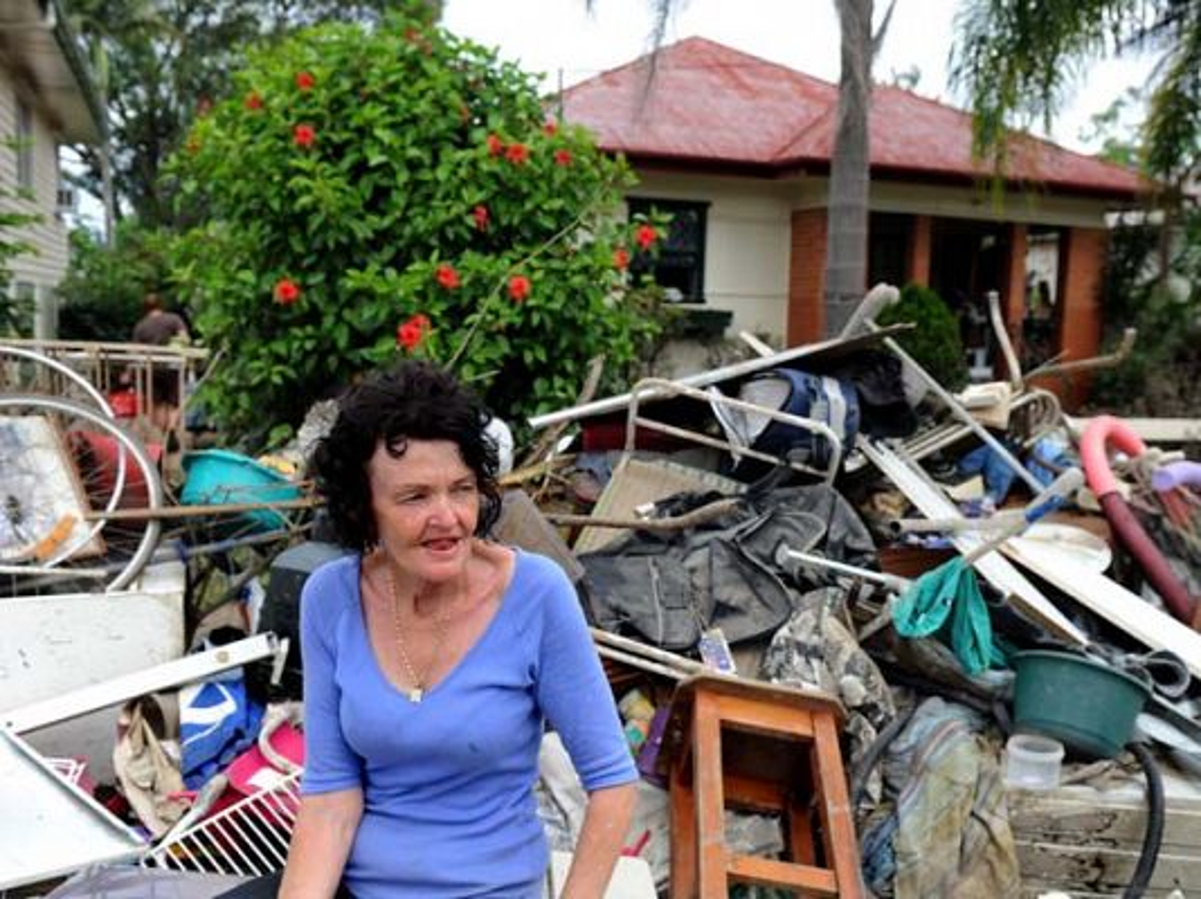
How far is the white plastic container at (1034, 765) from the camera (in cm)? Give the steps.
Endpoints: (1004, 755), (1065, 755)
Actual size ≈ 19.5 cm
Apparent size = 1065 - 1004 = 61 px
Focal length ≈ 1080 px
Distance from the camera = focal length · actual size / apparent size = 1080 · 19.5 / 61 = 345.2 cm
